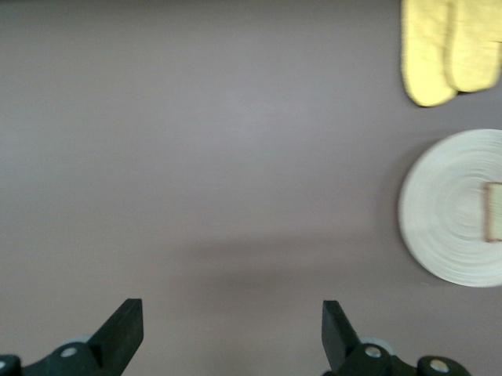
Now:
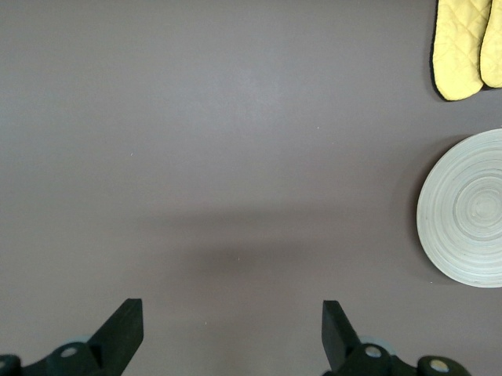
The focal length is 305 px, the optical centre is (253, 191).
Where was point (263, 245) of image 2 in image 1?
[255, 252]
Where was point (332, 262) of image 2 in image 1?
[322, 266]
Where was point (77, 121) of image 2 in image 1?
[83, 145]
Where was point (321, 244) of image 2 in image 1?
[311, 249]
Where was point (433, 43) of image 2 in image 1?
[402, 55]
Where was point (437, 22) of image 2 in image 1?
[403, 36]
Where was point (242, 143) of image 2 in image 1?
[231, 157]
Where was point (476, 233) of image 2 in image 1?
[463, 232]
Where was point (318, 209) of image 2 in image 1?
[306, 215]
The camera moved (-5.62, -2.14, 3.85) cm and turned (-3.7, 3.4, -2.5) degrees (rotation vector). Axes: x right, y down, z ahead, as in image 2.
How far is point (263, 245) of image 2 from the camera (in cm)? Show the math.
In image 1: (255, 252)
Lens distortion: small
Corrected for the turn = (255, 252) rotated by (3.7, -3.4, 2.5) degrees = (235, 231)
Disparity in x = 235 - 263 = -28 px
Pixels from centre = 235 - 253 = -18 px
Depth = (focal length * move right - pixels from centre * move ahead) / disparity = (305 * (-5.62) - (-18) * 3.85) / (-28) = (-1714.1 - (-69.3)) / (-28) = -1644.8 / (-28) = 58.7 cm
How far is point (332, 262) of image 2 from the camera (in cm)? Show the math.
In image 1: (322, 266)
Lens distortion: small
Corrected for the turn = (322, 266) rotated by (3.7, -3.4, 2.5) degrees = (300, 247)
Disparity in x = 300 - 332 = -32 px
Pixels from centre = 300 - 253 = 47 px
Depth = (focal length * move right - pixels from centre * move ahead) / disparity = (305 * (-5.62) - 47 * 3.85) / (-32) = (-1714.1 - 180.95) / (-32) = -1895.05 / (-32) = 59.2 cm
